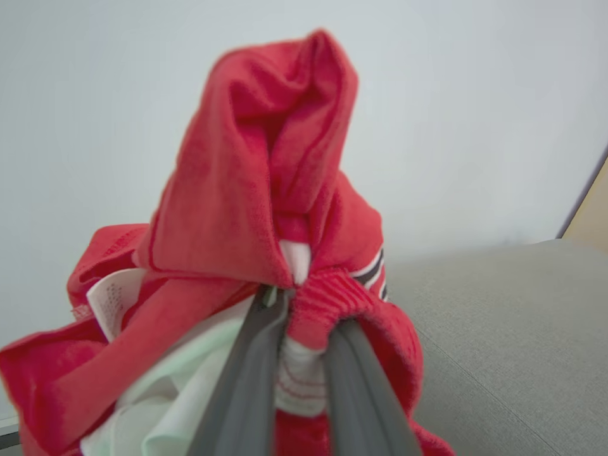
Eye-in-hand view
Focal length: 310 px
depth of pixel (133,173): 43.5 cm
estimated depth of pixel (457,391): 45.3 cm
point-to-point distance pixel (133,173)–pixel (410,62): 53.5 cm
